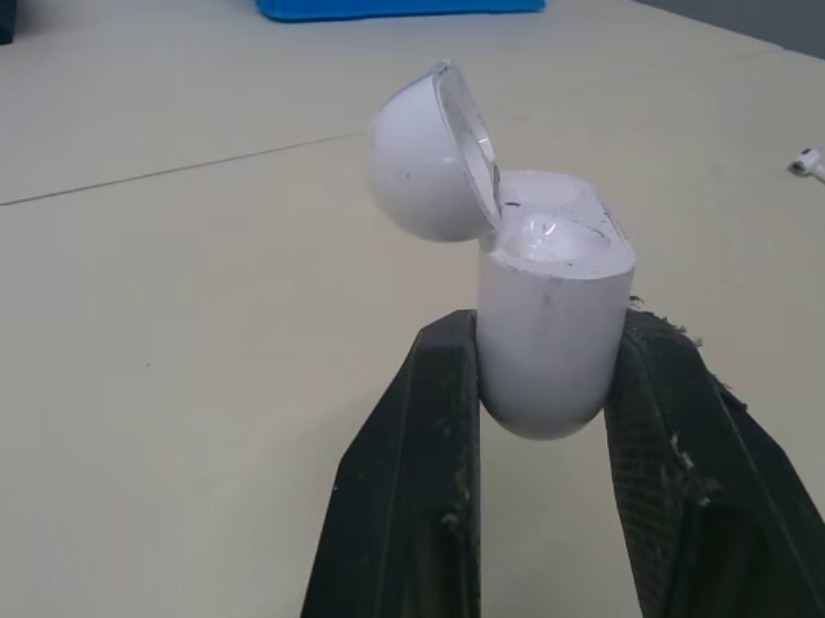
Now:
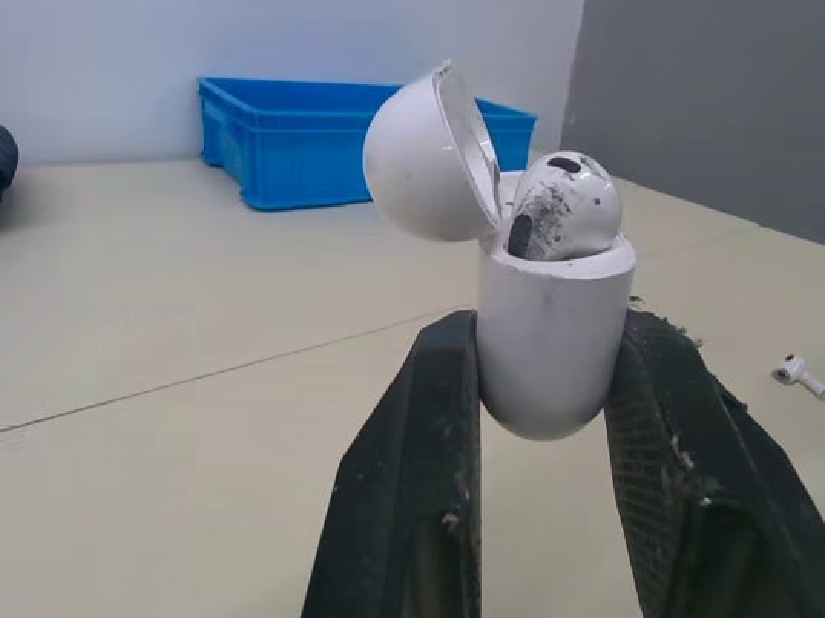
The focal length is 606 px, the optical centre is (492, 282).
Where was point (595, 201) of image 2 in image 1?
moved
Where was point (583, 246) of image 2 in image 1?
moved
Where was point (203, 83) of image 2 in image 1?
out of view
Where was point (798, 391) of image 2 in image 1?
[811, 183]
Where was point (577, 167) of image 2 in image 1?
moved
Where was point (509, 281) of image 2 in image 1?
moved
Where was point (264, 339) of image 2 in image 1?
[305, 129]
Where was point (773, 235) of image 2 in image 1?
[796, 58]
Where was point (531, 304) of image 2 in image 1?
moved
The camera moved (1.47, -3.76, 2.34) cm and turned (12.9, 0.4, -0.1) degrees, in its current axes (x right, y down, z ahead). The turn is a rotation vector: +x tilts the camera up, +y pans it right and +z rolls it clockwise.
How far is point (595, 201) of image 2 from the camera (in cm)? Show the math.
Match in image 1: it moved, so can't triangulate
Depth by eye ~ 7.3 cm
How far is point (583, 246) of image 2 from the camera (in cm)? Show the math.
Match in image 1: it moved, so can't triangulate
Depth by eye ~ 7.3 cm
